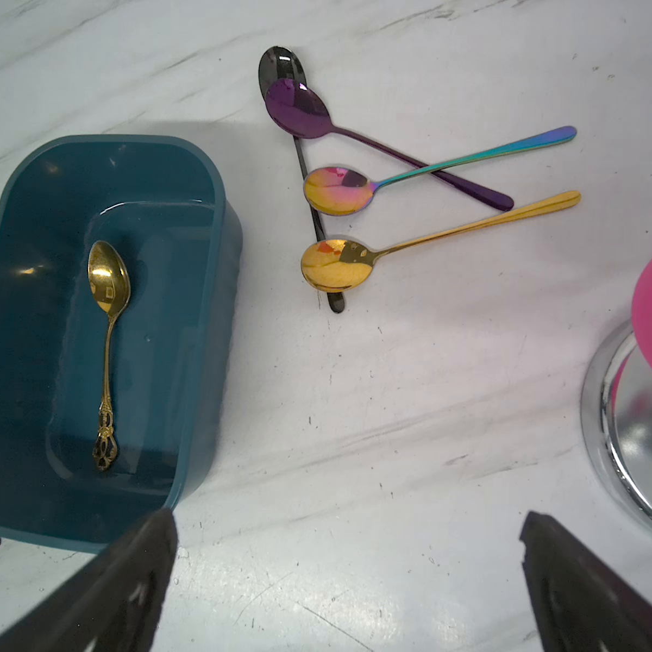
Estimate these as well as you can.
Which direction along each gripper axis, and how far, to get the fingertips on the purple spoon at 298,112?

left by 1.6 in; up by 4.0 in; forward by 10.6 in

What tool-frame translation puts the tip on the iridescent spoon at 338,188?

left by 0.4 in; up by 2.0 in; forward by 8.9 in

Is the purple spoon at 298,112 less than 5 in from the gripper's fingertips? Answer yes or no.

no

